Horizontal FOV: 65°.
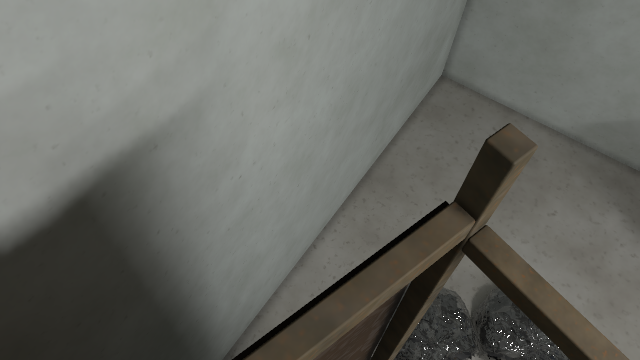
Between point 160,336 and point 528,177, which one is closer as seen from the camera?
point 160,336

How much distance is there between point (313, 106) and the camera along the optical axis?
135.7 cm

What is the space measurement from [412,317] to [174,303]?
32.81 inches

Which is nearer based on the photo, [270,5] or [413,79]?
[270,5]

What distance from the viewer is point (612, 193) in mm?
2340

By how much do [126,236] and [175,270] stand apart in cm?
26.4

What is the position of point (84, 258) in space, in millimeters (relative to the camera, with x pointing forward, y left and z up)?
(832, 387, -129)

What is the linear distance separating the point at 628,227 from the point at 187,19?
7.253 feet

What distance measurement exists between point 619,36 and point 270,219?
159.6cm

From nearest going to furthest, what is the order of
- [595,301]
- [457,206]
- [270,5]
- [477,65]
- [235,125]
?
[457,206], [270,5], [235,125], [595,301], [477,65]

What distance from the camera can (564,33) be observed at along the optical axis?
7.054 feet

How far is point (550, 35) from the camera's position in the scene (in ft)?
7.194

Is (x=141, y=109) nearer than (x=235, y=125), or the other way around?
(x=141, y=109)

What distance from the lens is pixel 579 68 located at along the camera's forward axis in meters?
2.222

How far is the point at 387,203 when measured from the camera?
2.259 m

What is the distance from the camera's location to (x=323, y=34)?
3.868 feet

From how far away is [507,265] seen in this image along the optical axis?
376 mm

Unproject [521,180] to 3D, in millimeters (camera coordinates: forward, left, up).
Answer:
(2357, -938, -2)

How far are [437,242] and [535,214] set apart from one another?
6.909 ft

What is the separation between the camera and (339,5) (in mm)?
1173

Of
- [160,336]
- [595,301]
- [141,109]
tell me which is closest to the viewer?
[141,109]

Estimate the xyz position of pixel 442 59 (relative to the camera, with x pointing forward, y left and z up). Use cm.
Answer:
(251.7, -60.9, 59.9)

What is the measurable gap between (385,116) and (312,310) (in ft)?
6.036
